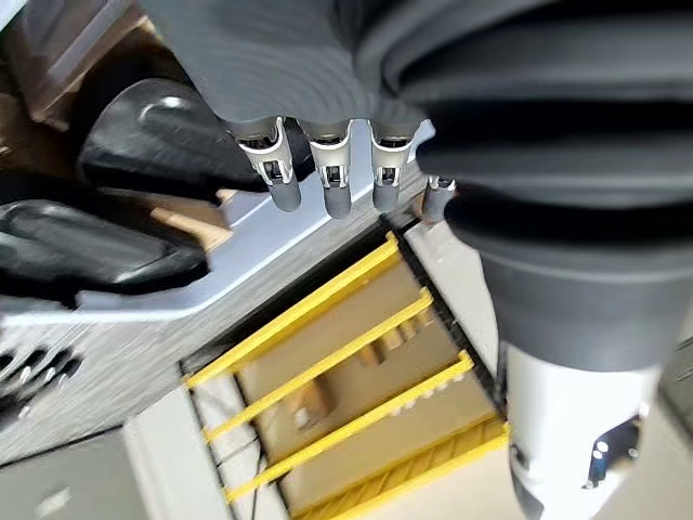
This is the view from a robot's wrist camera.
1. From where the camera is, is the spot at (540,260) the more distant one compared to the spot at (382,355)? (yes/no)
no
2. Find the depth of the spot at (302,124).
around 12.4 centimeters
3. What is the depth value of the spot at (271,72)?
around 8.5 centimeters
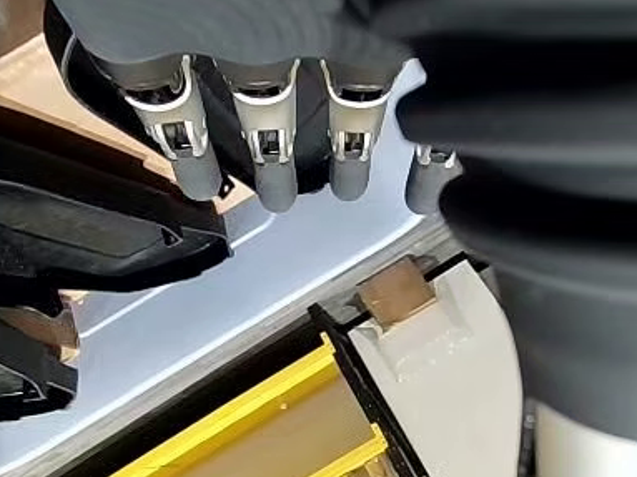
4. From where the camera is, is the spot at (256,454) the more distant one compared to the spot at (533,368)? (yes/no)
yes
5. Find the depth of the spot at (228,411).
around 137.3 centimeters
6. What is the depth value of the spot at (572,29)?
around 6.3 centimeters
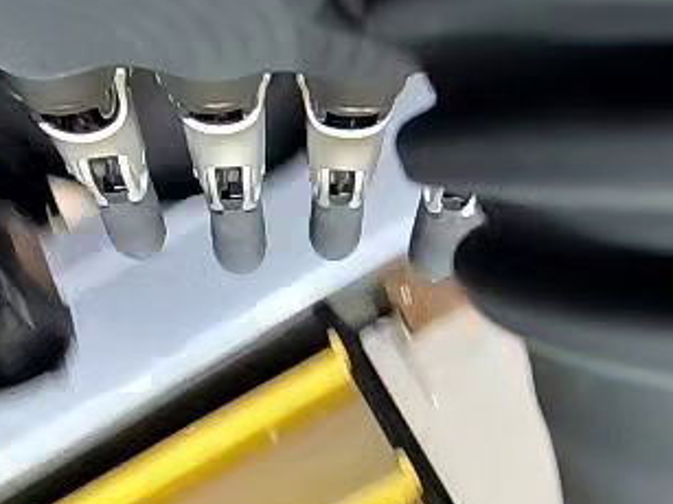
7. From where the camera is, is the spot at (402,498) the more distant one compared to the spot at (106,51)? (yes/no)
yes
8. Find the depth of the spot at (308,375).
around 129.7 centimeters
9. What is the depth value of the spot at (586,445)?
around 8.8 centimeters
